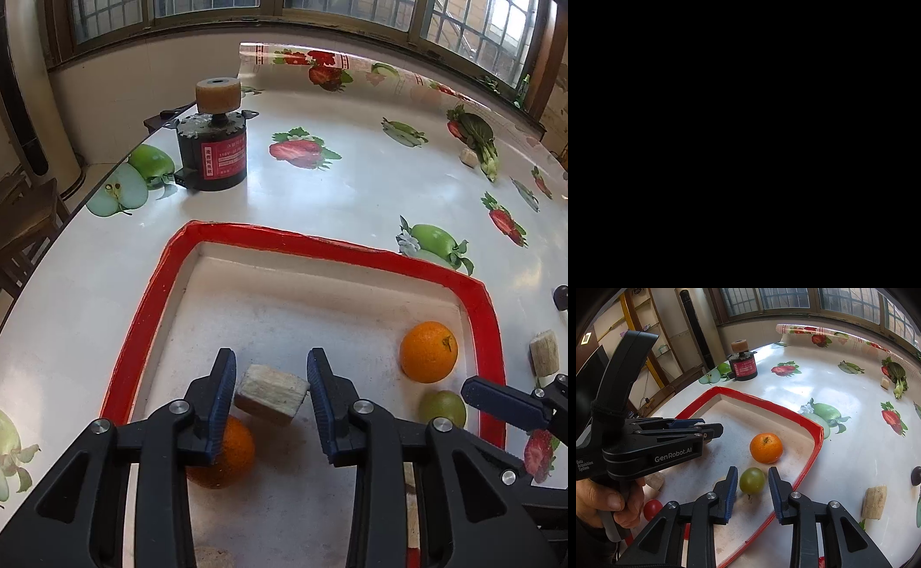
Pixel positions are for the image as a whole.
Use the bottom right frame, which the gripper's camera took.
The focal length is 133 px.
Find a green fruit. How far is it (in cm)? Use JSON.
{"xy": [752, 480], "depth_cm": 11.4}
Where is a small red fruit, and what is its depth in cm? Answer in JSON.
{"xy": [653, 510], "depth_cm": 10.9}
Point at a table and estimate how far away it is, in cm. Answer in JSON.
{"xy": [846, 456], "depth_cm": 13.3}
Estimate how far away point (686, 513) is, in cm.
6.3
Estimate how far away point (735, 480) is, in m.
0.101
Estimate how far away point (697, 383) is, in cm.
28.9
